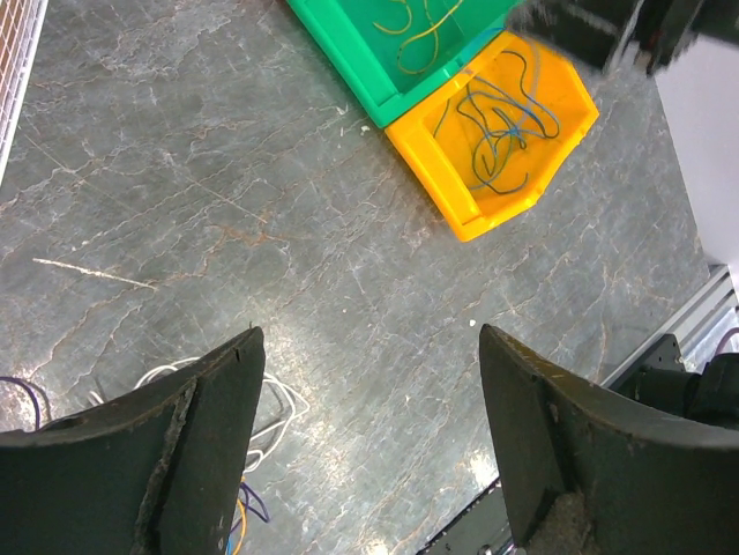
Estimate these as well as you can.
**Tell me if the spot at (381, 106) is beyond 19 in from the camera.
[1] Yes [2] No**
2

**Which one is less deep in the scene, the spot at (338, 72) or the spot at (17, 208)?
[1] the spot at (338, 72) [2] the spot at (17, 208)**
2

**I want to know how far the spot at (528, 57) is from the camera.
[1] 16.5 in [2] 34.7 in**
1

**How far away does the spot at (198, 143) sit from the point where this was shot?
[1] 76.0 in [2] 22.7 in [3] 41.6 in [4] 12.4 in**
4

